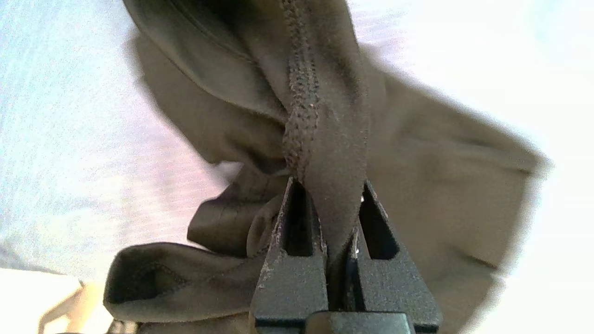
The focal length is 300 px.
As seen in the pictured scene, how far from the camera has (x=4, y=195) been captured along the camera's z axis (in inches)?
9.83

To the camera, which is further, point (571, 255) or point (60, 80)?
point (571, 255)

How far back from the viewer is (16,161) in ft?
0.797

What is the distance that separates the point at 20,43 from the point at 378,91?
29.1 cm

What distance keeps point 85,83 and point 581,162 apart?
48.1 centimetres

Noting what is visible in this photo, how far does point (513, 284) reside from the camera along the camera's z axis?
12.16 inches

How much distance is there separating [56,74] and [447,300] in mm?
381

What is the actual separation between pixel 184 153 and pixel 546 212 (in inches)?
14.51

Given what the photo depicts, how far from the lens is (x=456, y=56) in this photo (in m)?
0.283

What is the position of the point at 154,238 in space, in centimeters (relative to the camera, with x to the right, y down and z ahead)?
(-13.1, 6.4, 26.8)

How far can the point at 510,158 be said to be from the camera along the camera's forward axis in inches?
10.82

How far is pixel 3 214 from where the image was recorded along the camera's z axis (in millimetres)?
254

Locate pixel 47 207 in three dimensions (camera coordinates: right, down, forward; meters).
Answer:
(-0.216, 0.033, 0.253)

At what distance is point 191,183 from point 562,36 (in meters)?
0.388

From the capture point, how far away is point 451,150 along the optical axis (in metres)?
0.265

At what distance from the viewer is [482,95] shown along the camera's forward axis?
291 millimetres

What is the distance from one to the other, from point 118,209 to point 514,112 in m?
0.389

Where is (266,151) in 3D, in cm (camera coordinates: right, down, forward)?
(-2.5, -1.3, 22.5)

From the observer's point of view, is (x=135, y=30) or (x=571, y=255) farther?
(x=571, y=255)

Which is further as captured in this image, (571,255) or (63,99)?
(571,255)

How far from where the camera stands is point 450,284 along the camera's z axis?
0.268 m
